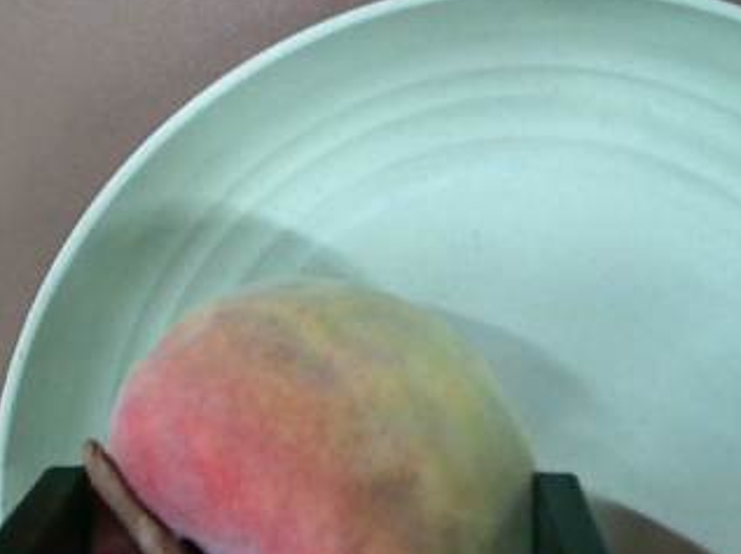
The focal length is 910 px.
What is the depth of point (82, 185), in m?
0.207
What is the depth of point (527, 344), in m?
0.202
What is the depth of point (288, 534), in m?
0.118
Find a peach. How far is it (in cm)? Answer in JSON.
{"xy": [328, 452], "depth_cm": 12.1}
